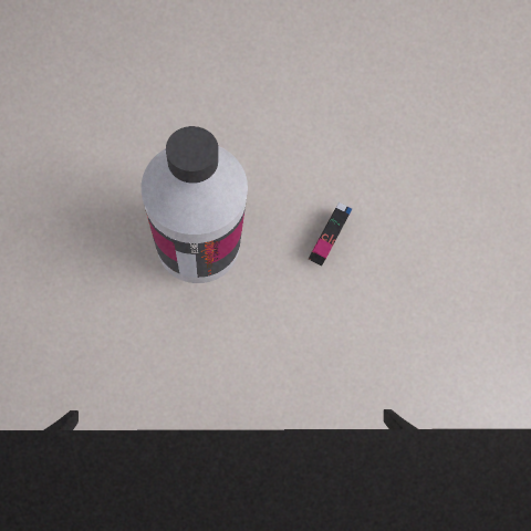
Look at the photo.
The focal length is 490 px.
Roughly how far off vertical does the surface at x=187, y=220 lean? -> about 38 degrees
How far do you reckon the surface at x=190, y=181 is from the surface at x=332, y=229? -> about 15.6cm
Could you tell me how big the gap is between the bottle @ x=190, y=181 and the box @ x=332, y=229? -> about 5.8cm
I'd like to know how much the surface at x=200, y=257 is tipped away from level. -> about 90 degrees
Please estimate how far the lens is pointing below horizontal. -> about 69 degrees
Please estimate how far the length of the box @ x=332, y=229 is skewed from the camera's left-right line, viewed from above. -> about 62 degrees
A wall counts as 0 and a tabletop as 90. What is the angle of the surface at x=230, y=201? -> about 38 degrees
